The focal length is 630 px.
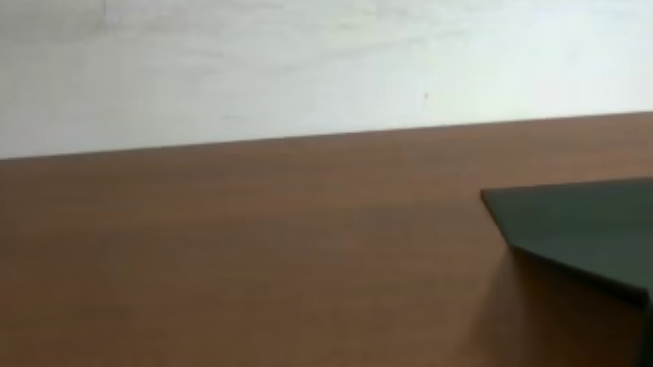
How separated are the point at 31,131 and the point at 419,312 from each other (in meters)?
0.429

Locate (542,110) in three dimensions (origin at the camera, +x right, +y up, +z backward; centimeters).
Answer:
(22.8, 7.7, -65.2)

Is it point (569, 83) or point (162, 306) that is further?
point (569, 83)

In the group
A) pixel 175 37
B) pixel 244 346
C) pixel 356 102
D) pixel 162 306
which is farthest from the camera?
pixel 356 102

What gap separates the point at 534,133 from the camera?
623 mm

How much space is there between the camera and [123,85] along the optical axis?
0.601 m

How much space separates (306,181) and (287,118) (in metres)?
0.108

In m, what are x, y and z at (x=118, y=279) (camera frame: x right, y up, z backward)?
(-0.142, -0.066, -0.427)

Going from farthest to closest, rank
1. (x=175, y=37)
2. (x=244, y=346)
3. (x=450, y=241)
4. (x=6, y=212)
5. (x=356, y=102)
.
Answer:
1. (x=356, y=102)
2. (x=175, y=37)
3. (x=6, y=212)
4. (x=450, y=241)
5. (x=244, y=346)

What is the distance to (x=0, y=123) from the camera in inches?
23.73

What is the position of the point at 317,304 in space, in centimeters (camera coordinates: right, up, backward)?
(-0.5, -7.7, -39.4)

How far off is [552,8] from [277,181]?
31.6 centimetres

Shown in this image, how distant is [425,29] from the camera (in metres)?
0.605

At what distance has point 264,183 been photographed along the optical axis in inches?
21.49

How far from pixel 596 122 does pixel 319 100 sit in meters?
0.289

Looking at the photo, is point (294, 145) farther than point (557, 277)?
Yes

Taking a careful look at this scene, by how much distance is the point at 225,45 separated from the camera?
1.953 ft

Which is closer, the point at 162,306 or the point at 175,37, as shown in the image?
the point at 162,306

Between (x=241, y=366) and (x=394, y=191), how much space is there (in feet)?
0.748

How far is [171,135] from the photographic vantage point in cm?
62.6

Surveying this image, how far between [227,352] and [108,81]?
342 millimetres

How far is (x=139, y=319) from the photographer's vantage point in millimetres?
388

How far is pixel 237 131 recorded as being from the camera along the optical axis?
632mm
